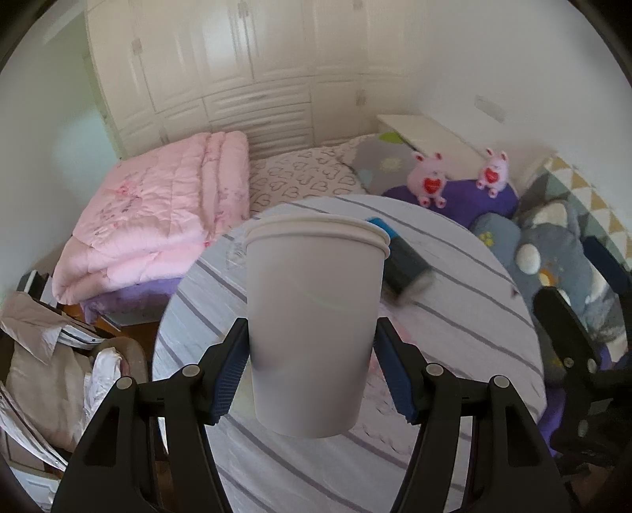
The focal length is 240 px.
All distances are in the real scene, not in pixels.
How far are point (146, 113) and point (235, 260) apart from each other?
1884mm

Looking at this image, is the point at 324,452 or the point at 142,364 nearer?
the point at 324,452

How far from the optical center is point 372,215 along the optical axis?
1.372ft

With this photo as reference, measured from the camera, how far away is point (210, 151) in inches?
44.09

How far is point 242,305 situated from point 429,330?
0.253m

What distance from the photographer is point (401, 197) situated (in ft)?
2.255

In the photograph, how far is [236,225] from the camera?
85.5cm

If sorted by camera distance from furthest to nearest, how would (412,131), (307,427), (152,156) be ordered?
(412,131) > (152,156) > (307,427)

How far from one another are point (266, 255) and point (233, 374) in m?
0.049

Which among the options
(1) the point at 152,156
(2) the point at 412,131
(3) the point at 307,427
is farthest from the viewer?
(2) the point at 412,131

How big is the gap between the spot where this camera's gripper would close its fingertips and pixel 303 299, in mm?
45

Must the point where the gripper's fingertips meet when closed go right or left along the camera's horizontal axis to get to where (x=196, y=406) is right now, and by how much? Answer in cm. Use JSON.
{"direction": "left", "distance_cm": 3.5}

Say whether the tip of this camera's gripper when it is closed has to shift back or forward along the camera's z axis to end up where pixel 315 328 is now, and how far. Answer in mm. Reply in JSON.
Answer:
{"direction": "back", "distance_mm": 40}

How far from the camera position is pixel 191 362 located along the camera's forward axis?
0.888 feet

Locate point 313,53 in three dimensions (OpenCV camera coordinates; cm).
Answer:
(1.8, -152.1, 131.0)

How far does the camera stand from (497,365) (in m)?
0.229

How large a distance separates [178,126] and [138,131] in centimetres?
36.4

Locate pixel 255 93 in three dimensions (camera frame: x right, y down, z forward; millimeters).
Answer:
(-412, -1242, 1480)

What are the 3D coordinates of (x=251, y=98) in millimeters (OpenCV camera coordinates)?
(-442, -1215, 1504)

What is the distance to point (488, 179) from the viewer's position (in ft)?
2.160

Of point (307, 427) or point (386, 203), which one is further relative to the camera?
point (386, 203)

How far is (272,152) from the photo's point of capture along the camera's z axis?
6.178 feet

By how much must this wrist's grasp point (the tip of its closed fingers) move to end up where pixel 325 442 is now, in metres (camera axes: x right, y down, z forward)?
(0.016, 0.161, 0.076)

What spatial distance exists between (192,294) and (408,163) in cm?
109.7

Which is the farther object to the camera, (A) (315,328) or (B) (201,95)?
(B) (201,95)

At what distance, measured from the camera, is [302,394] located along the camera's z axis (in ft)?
0.296

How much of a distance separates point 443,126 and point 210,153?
1.514 meters
